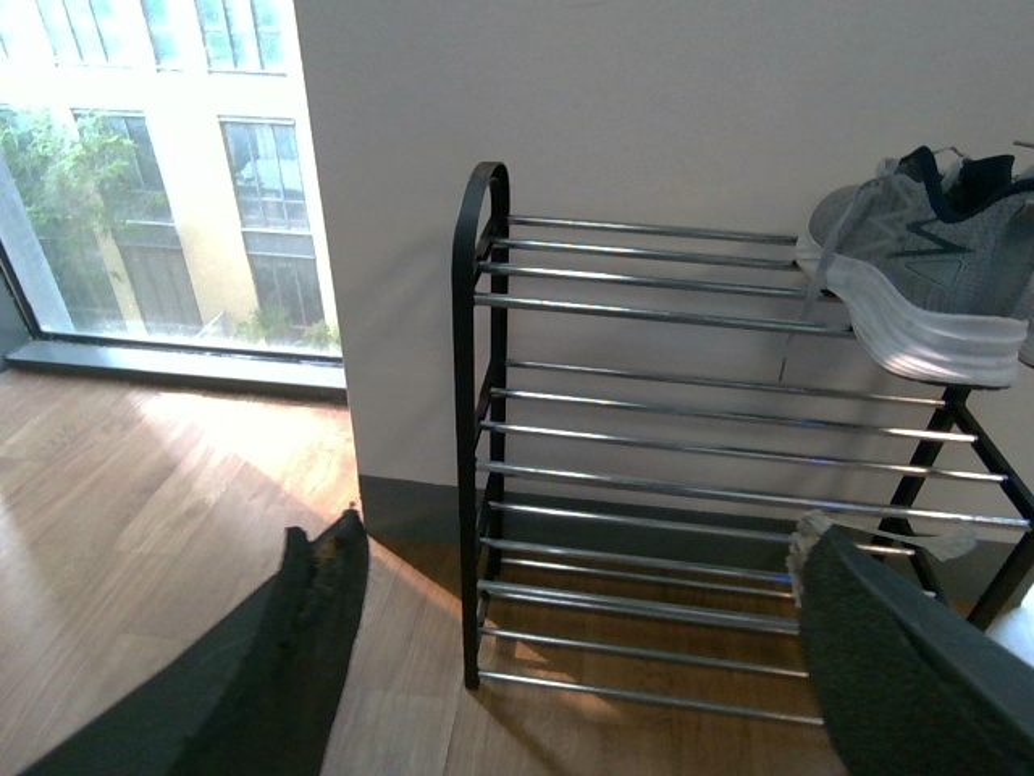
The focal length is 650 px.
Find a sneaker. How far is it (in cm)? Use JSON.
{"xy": [928, 265], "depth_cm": 33.8}
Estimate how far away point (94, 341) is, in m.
1.228
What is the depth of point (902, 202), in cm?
37.6
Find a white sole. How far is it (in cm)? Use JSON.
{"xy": [916, 343], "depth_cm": 33.8}
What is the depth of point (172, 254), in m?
1.101
